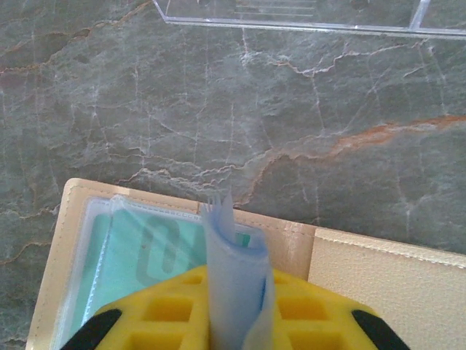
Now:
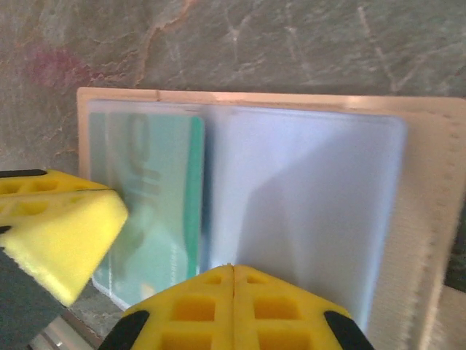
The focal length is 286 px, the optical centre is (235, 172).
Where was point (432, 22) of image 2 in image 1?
out of view
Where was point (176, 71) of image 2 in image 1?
[310, 216]
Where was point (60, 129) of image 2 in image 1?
[54, 212]
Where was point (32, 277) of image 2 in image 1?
out of view
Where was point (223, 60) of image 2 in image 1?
[386, 229]
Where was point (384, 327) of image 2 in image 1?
out of view
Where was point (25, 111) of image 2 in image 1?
out of view
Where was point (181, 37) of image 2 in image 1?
[324, 180]
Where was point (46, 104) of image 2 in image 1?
[31, 168]
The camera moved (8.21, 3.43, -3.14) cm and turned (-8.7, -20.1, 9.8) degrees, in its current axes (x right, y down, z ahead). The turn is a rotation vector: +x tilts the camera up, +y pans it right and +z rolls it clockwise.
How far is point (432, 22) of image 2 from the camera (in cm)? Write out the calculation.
Match in image 1: out of view, so can't triangulate
Depth by eye ~ 6.4 cm
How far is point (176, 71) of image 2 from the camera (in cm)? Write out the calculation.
Match in image 1: (310, 216)
Lens distortion: small
Without the rotation = (310, 216) rotated by (8.7, 20.1, -9.8) degrees = (436, 151)
Shift in x = 436 - 176 = 260 px
Pixels from centre = 436 - 235 = 201 px
Depth = (focal length * move right - pixels from centre * move ahead) / shift = (286 * 8.21 - 201 * (-3.14)) / 260 = (2348.06 - (-631.14)) / 260 = 2979.2 / 260 = 11.5 cm
